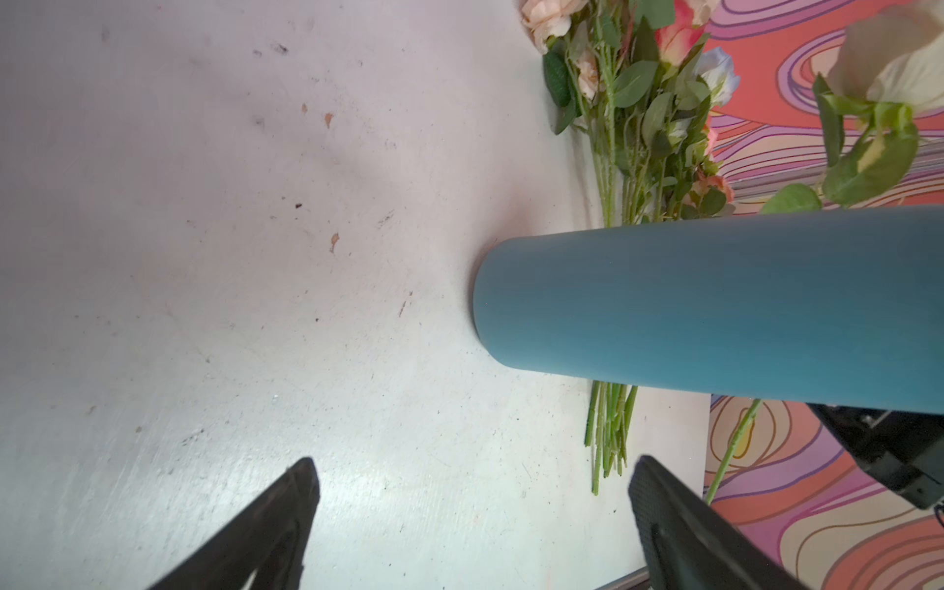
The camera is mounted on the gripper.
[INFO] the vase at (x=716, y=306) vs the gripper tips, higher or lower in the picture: higher
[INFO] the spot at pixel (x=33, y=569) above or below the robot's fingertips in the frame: below
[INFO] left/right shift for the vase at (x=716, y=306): right 10.2 centimeters
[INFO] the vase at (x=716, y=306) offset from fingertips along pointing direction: 5.9 centimeters
